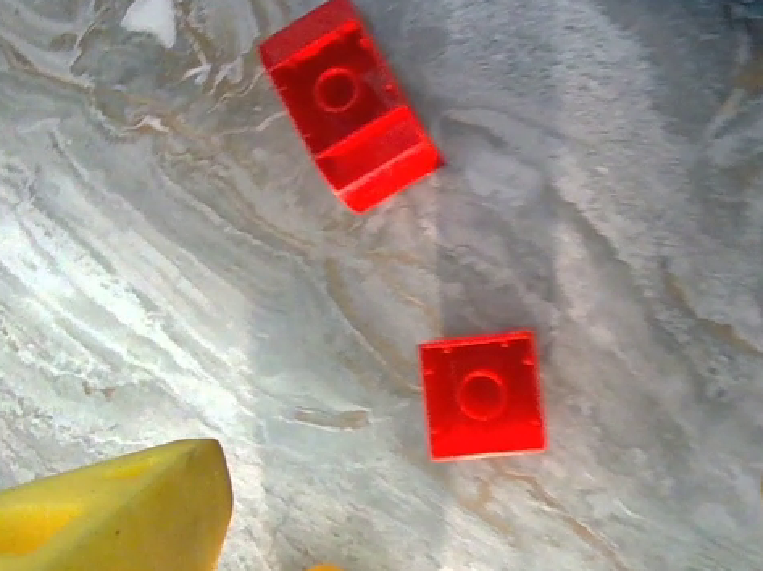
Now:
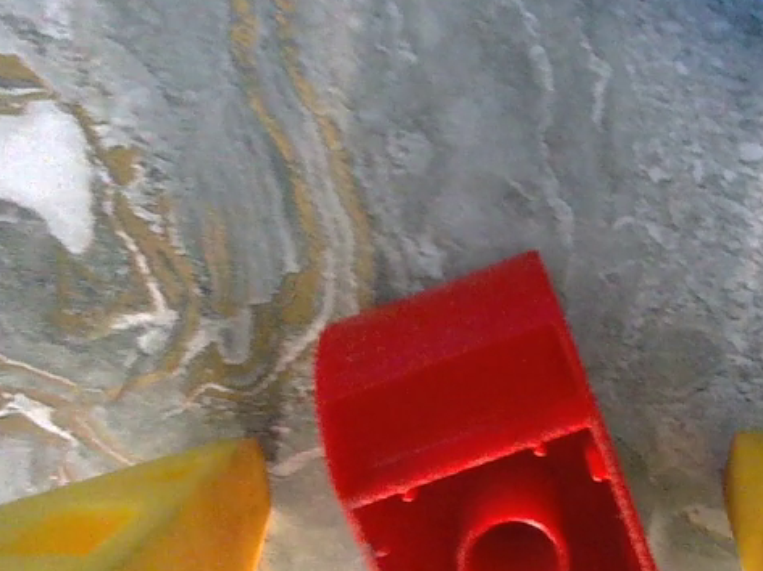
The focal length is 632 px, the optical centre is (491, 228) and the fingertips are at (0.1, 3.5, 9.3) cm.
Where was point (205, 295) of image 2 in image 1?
[222, 54]
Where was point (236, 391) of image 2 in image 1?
[237, 94]
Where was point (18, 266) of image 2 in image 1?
[146, 58]
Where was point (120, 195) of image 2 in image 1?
[186, 20]
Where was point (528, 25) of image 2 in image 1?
out of view
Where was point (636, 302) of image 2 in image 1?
[404, 18]
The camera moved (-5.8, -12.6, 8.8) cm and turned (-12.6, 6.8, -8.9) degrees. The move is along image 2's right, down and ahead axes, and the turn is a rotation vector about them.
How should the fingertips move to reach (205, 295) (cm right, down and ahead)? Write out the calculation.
In image 1: (222, 54)
Lens distortion: small
Corrected for the turn = (222, 54) rotated by (12.6, -6.8, 8.9) degrees = (142, -179)
Disparity in y = -179 − 295 = -474 px
Pixels from centre = -179 − 228 = -407 px
Depth = (focal length × move down − pixels from centre × move ahead) ÷ disparity = (632 × (-12.6) − (-407) × 8.8) ÷ (-474) = (-7963.2 − (-3581.6)) ÷ (-474) = -4381.6 ÷ (-474) = 9.2 cm
Right of the camera = (x − centre x) × depth ÷ focal length = (205 − 491) × 9.2 ÷ 632 = -4.2 cm
Down from the camera = (y − centre y) × depth ÷ focal length = (295 − 228) × 9.2 ÷ 632 = 1.0 cm
Offset = (right, down, depth) − fingertips = (-4.2, 1.0, 9.2) − (0.1, 3.5, 9.3) = (-4.3, -2.5, -0.1) cm
Between the fingers? no
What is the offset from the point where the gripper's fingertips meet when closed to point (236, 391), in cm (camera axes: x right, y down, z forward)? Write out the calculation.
In image 1: (237, 94)
Lens distortion: small
Corrected for the turn = (237, 94) rotated by (12.6, -6.8, 8.9) degrees = (158, -125)
Disparity in y = -125 − 391 = -516 px
Pixels from centre = -125 − 228 = -353 px
Depth = (focal length × move down − pixels from centre × move ahead) ÷ disparity = (632 × (-12.6) − (-353) × 8.8) ÷ (-516) = (-7963.2 − (-3106.4)) ÷ (-516) = -4856.8 ÷ (-516) = 9.4 cm
Right of the camera = (x − centre x) × depth ÷ focal length = (236 − 491) × 9.4 ÷ 632 = -3.8 cm
Down from the camera = (y − centre y) × depth ÷ focal length = (391 − 228) × 9.4 ÷ 632 = 2.4 cm
Offset = (right, down, depth) − fingertips = (-3.8, 2.4, 9.4) − (0.1, 3.5, 9.3) = (-3.9, -1.1, 0.1) cm
Between the fingers? maybe
